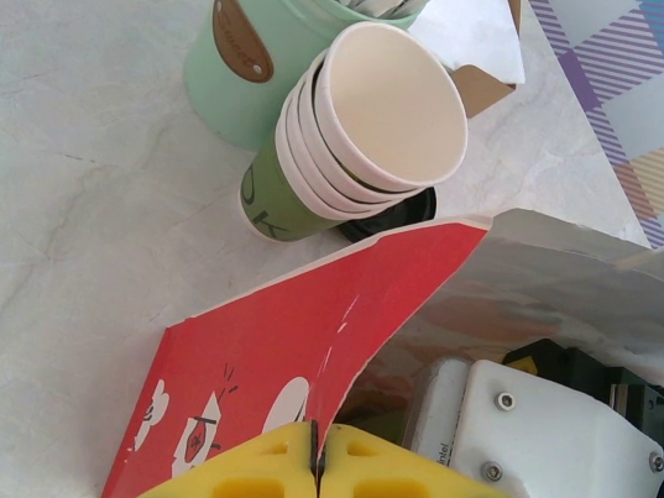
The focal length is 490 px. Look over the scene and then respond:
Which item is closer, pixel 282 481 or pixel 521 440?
pixel 282 481

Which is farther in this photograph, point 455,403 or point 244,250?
point 244,250

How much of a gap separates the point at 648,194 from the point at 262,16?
64.6 centimetres

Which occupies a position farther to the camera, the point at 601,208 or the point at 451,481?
the point at 601,208

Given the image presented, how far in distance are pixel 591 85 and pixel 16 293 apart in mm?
734

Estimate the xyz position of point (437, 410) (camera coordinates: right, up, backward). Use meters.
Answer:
(0.030, -0.047, -0.139)

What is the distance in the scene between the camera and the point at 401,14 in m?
0.26

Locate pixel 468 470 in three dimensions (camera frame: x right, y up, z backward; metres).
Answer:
(0.037, -0.060, -0.131)

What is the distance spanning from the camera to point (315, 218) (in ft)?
0.94

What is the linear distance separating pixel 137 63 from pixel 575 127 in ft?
1.71

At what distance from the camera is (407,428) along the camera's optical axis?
0.490 ft

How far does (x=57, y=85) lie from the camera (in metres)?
0.32

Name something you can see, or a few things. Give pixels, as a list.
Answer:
- red-and-white paper bag (286, 354)

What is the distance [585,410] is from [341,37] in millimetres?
187

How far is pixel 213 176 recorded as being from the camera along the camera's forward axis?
0.35 m

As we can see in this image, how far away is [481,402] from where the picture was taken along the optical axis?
13.8 cm

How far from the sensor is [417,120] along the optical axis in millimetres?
282

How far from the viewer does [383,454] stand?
2.98 inches
